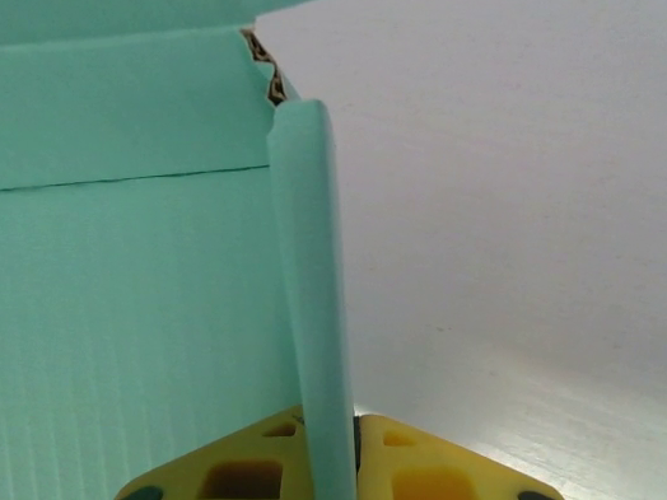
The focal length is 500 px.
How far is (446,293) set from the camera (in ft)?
0.436

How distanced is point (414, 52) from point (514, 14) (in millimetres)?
27

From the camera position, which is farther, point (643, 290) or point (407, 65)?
point (407, 65)

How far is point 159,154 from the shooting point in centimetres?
13.2

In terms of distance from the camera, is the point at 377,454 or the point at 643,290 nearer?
the point at 377,454

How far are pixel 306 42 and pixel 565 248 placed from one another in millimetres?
94

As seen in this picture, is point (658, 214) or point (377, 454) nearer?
point (377, 454)

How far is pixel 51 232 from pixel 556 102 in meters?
0.131

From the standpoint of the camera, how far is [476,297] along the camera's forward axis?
0.129 m

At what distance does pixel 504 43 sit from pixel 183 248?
0.096 m

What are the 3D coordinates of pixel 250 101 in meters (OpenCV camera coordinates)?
(-0.023, -0.040, 0.135)

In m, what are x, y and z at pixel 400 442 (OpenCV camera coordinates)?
(0.011, 0.030, 0.078)

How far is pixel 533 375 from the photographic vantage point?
12.3 cm

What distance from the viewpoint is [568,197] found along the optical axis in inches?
4.65

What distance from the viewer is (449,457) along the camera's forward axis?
7.2 cm

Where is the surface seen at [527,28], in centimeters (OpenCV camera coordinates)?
(4.8, -5.5, 12.1)

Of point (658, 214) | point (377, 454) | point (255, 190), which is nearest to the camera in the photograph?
point (377, 454)

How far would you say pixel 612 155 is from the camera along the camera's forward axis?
113mm

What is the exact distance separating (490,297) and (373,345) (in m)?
0.036

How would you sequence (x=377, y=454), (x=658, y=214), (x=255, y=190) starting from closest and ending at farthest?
(x=377, y=454) < (x=658, y=214) < (x=255, y=190)

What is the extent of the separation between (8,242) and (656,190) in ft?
0.517

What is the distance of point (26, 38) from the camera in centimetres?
13.0

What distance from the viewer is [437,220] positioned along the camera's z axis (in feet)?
0.437
